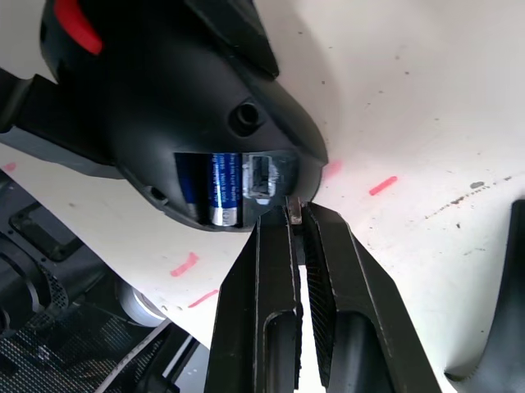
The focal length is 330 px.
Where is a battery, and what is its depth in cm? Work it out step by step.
Pixel: (225, 164)
Opposite edges: (209, 189), (240, 190)
Size in pixels = √((240 − 209)² + (190 − 189)²) = 31 px
Physical size ≈ 1.1 cm
Depth = focal length × physical size ÷ size in pixels = 330 × 1.1 ÷ 31 = 11.7 cm
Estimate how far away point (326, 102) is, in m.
0.121
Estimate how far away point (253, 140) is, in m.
0.096
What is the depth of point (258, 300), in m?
0.061
